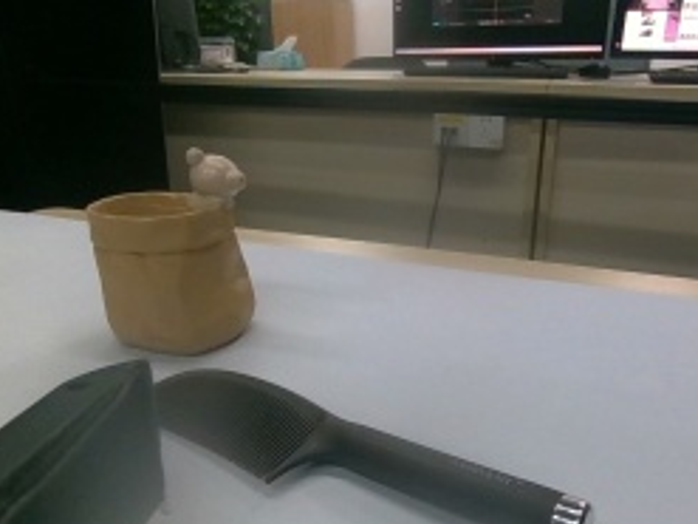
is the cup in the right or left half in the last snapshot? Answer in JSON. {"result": "left"}
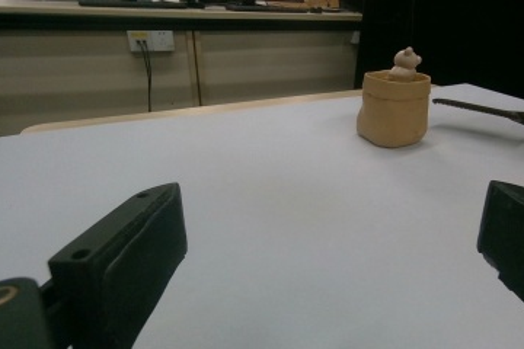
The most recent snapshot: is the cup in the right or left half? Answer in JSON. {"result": "right"}
